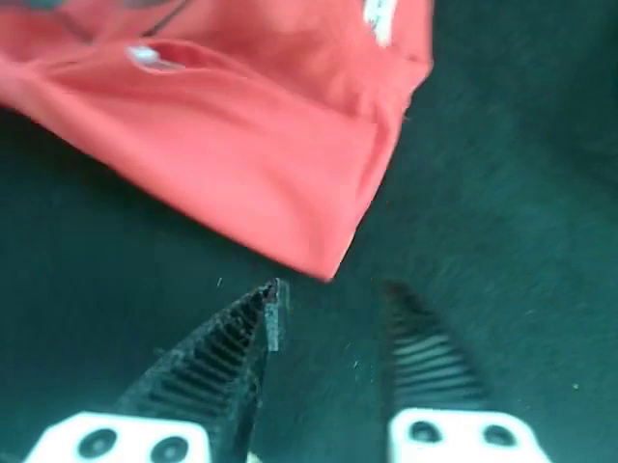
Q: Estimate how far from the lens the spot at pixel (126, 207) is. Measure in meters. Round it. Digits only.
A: 0.20
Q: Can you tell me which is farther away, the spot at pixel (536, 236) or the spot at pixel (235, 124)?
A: spot at pixel (536, 236)
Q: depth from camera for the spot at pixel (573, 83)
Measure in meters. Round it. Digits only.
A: 0.20
